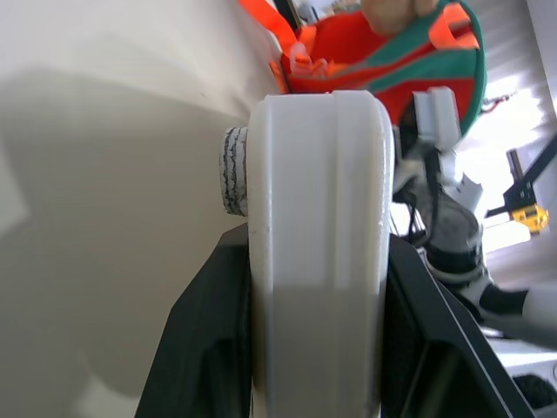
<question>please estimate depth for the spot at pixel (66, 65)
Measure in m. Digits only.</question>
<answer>0.099</answer>
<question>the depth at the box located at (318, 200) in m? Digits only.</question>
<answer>0.064</answer>
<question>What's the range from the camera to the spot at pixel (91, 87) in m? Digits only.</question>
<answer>0.105</answer>
